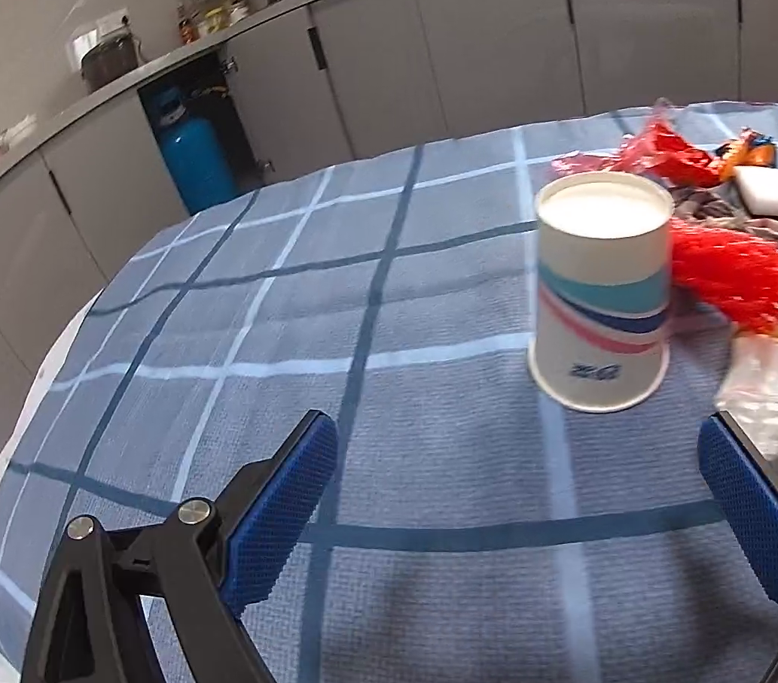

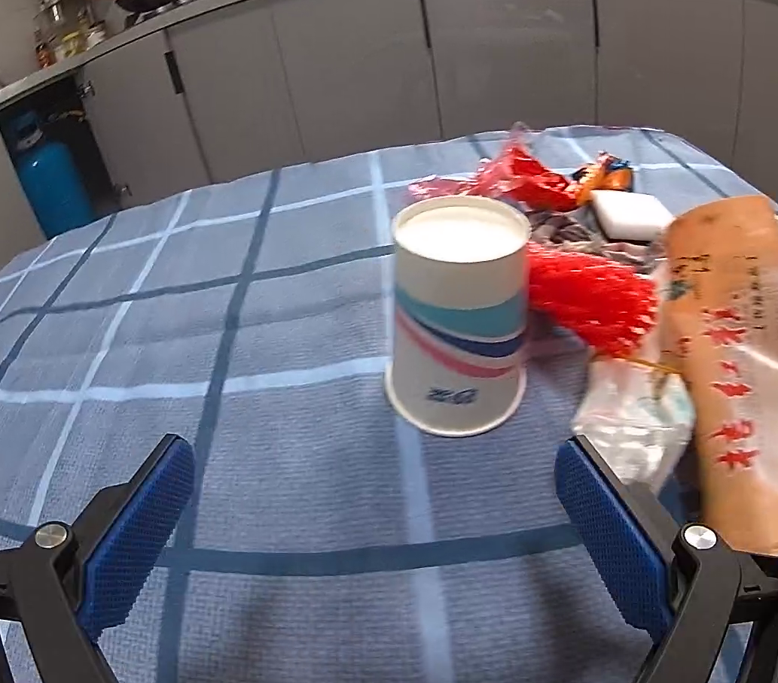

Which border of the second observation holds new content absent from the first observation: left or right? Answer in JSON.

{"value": "right"}

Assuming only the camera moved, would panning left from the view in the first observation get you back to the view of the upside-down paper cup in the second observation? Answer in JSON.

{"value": "no"}

